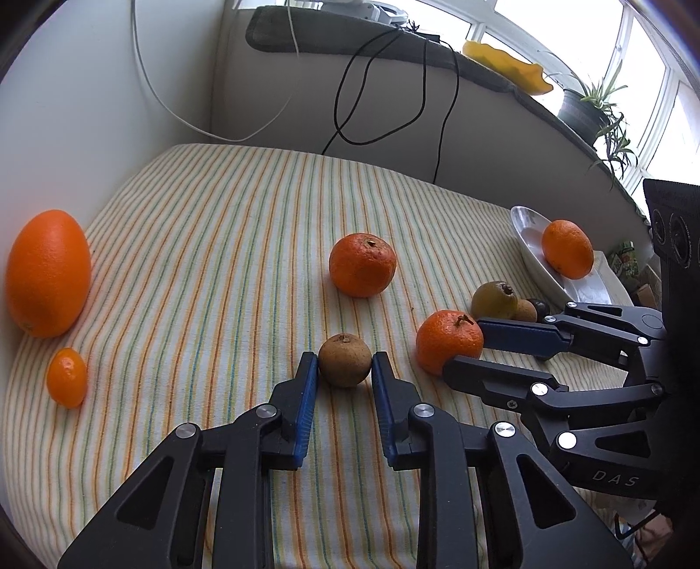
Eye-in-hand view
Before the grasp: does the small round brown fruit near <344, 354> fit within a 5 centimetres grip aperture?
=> Yes.
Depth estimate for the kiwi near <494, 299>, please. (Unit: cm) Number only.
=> 15.8
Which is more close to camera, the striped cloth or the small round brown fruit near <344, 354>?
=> small round brown fruit
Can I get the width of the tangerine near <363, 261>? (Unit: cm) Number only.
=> 3.8
